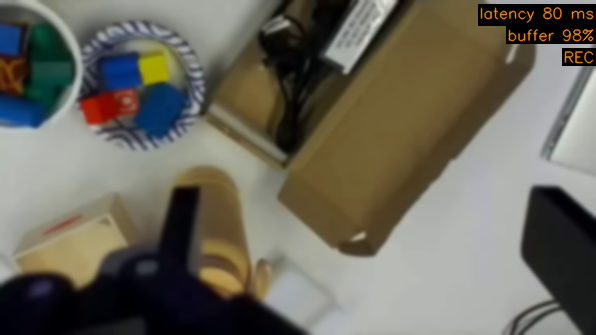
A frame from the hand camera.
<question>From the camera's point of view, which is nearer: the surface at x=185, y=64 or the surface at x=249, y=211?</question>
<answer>The surface at x=185, y=64</answer>
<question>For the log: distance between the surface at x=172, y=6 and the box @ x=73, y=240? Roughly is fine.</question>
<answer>33 cm</answer>
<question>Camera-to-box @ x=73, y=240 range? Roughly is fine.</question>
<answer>76 cm</answer>
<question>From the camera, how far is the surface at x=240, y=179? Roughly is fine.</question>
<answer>77 cm</answer>
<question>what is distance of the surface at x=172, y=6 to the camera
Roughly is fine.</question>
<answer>67 cm</answer>
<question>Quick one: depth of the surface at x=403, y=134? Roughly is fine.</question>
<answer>76 cm</answer>
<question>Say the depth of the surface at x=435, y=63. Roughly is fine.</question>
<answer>73 cm</answer>
